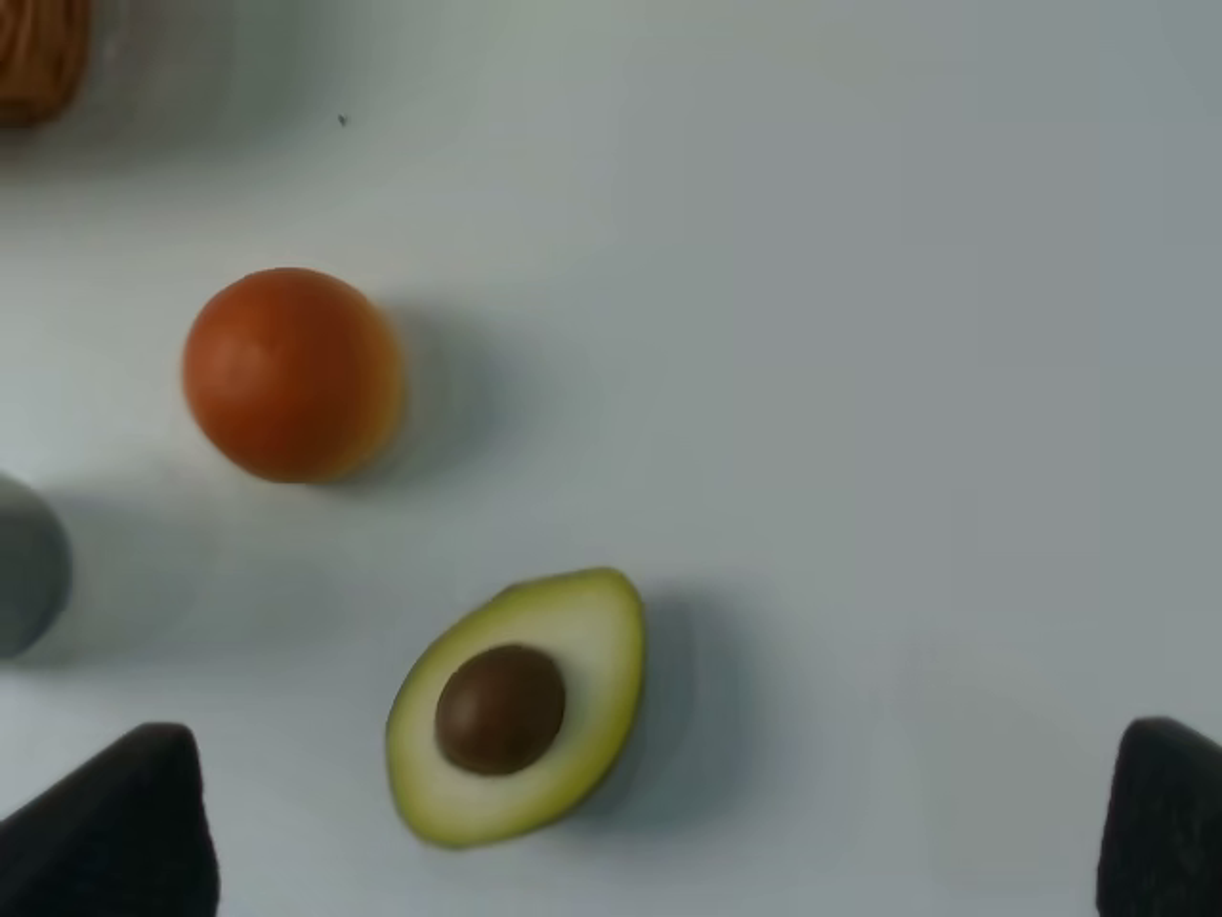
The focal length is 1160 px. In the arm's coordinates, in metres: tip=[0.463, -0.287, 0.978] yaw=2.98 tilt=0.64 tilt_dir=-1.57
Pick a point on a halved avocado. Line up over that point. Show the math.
Halved avocado: pixel (514, 707)
Where the gripper would land: (688, 738)
Error right in the picture ≈ -0.046 m
Error up in the picture ≈ 0.009 m
Picture right, in the arm's axes = (cos(yaw), sin(yaw)) = (cos(2.98), sin(2.98)) = (-0.987, 0.161)
Picture up, in the arm's axes = (-sin(yaw), cos(yaw)) = (-0.161, -0.987)
Move = error right × picture right + error up × picture up = -0.046 × (-0.987, 0.161) + 0.009 × (-0.161, -0.987) = (0.044, -0.016) m
Target = tip + move = (0.463, -0.287) + (0.044, -0.016) = (0.507, -0.303) m
Length of the move = √(0.044² + (-0.016)²) = 0.047 m
Lined up already (within 0.02 m)? 0.047 ≥ 0.02, so no
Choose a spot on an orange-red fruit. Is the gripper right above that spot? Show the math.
Orange-red fruit: pixel (291, 373)
Where the gripper would land: (688, 738)
Error right in the picture ≈ -0.111 m
Error up in the picture ≈ 0.102 m
Picture right, in the arm's axes = (cos(yaw), sin(yaw)) = (cos(2.98), sin(2.98)) = (-0.987, 0.161)
Picture up, in the arm's axes = (-sin(yaw), cos(yaw)) = (-0.161, -0.987)
Move = error right × picture right + error up × picture up = -0.111 × (-0.987, 0.161) + 0.102 × (-0.161, -0.987) = (0.093, -0.119) m
Target = tip + move = (0.463, -0.287) + (0.093, -0.119) = (0.556, -0.406) m
Length of the move = √(0.093² + (-0.119)²) = 0.151 m
Lined up (within 0.02 m)? 0.151 ≥ 0.02, so no
